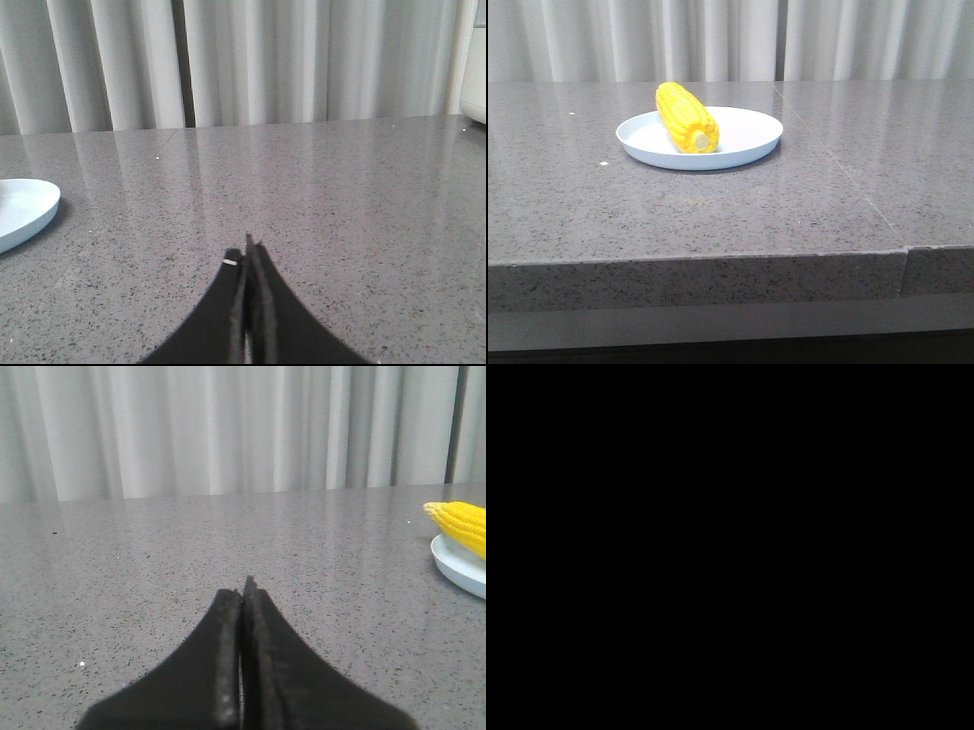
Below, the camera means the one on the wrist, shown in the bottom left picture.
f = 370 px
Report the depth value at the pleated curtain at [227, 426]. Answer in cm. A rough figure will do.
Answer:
72 cm
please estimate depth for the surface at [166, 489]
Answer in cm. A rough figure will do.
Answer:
76 cm
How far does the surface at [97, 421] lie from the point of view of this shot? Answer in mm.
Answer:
717 mm
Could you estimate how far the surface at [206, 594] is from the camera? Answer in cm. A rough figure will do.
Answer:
35 cm
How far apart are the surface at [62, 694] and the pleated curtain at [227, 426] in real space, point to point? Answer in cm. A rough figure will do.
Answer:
58 cm
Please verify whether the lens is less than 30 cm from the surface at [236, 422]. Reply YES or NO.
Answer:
NO
